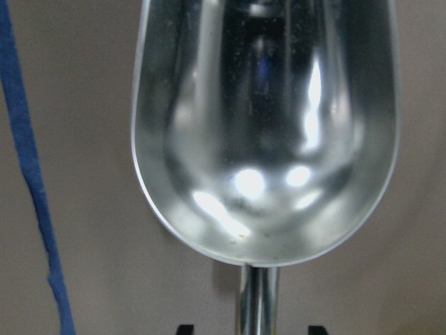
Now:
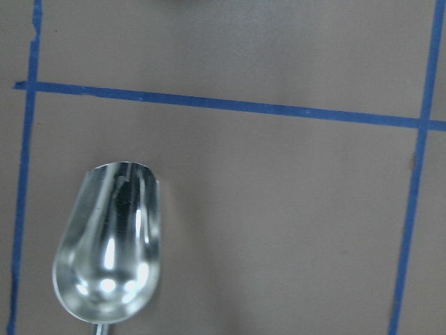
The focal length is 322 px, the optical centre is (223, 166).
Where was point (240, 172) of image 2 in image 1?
out of view
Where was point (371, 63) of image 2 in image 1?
out of view
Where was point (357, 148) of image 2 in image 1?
out of view
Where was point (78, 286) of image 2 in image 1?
[190, 191]
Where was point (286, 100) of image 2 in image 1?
out of view
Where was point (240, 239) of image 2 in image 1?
out of view
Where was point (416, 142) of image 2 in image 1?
out of view
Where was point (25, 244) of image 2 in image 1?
[35, 121]
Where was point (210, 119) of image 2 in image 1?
out of view
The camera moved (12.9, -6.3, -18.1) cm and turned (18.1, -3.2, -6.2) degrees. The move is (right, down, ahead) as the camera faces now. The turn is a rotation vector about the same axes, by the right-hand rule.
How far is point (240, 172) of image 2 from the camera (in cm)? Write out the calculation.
Same point in image 1: out of view, so can't triangulate
Depth by eye ~ 33.2 cm
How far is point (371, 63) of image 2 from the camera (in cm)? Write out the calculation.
Same point in image 1: out of view, so can't triangulate
Depth by eye ~ 32.4 cm
